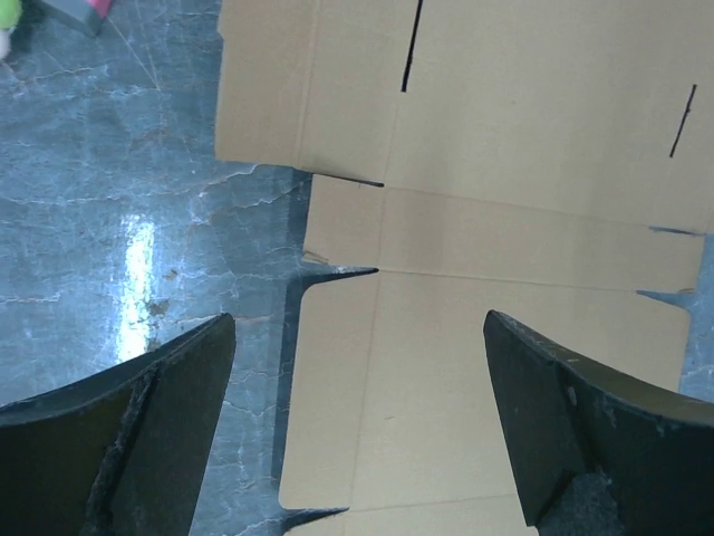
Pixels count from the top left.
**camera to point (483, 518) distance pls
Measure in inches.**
About 14.3 inches

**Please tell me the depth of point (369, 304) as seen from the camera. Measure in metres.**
About 0.311 metres

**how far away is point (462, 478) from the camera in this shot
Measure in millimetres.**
About 352 millimetres

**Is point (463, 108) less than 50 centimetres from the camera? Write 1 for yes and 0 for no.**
1

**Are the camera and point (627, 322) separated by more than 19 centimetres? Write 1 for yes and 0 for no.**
1

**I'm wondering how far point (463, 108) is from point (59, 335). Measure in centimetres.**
About 30.3 centimetres

